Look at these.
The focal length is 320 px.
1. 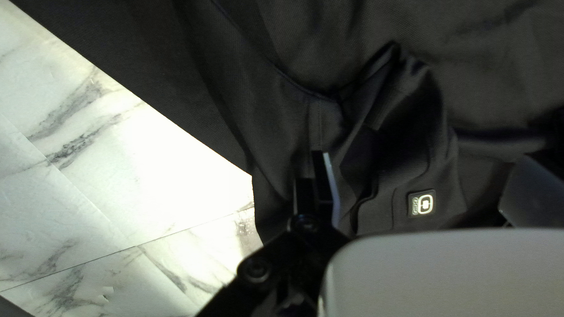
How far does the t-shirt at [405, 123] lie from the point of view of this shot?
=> 20.6 cm
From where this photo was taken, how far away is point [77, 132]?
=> 21.3 cm
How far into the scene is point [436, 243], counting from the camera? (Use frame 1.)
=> 7.5 cm
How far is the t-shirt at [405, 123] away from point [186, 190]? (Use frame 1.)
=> 16.7 cm
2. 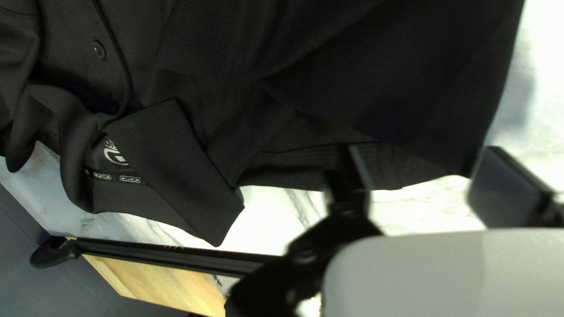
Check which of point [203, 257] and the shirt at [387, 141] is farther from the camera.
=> point [203, 257]
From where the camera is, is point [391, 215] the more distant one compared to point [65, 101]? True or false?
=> false
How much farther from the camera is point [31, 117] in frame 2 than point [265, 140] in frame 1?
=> 6.7 cm
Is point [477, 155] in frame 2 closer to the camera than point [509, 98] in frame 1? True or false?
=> true
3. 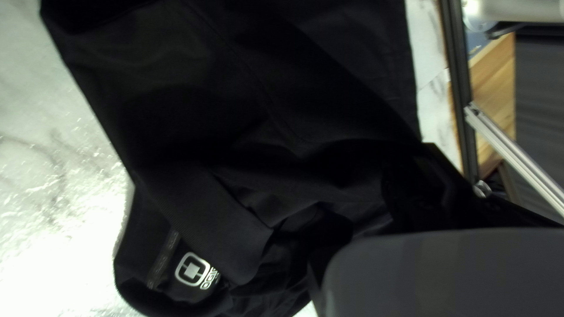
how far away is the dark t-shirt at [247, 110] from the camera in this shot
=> 29.9 cm
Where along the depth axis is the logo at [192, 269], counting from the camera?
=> 30.5 cm
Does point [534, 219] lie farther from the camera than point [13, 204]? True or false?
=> false
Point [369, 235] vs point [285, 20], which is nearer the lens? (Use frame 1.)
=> point [285, 20]
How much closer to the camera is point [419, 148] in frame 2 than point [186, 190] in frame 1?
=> 9.4 cm
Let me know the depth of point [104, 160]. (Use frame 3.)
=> 27.6 cm
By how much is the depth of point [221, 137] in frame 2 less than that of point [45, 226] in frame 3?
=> 6.3 cm
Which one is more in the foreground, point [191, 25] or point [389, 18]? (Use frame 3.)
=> point [191, 25]
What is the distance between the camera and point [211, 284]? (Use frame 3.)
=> 32.1 cm
